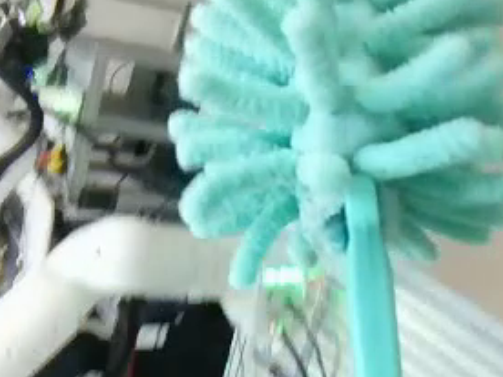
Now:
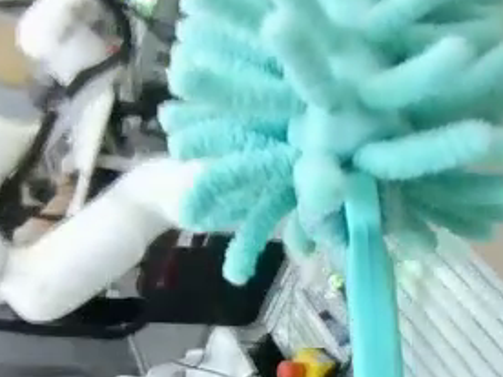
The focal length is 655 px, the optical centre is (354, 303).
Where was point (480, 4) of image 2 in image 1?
moved
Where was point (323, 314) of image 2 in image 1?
[274, 369]
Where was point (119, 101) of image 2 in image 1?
[62, 214]
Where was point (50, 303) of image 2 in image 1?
out of view
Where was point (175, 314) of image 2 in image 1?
out of view
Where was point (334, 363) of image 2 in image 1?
out of view
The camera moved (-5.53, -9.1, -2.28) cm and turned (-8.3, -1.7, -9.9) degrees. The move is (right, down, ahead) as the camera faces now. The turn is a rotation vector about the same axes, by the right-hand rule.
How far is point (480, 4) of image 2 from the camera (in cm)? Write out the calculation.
Match in image 1: it moved, so can't triangulate
Estimated depth: about 14.8 cm
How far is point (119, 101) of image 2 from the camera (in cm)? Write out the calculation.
Match in image 1: (62, 214)
Lens distortion: too large to triangulate
Estimated depth: about 232.9 cm
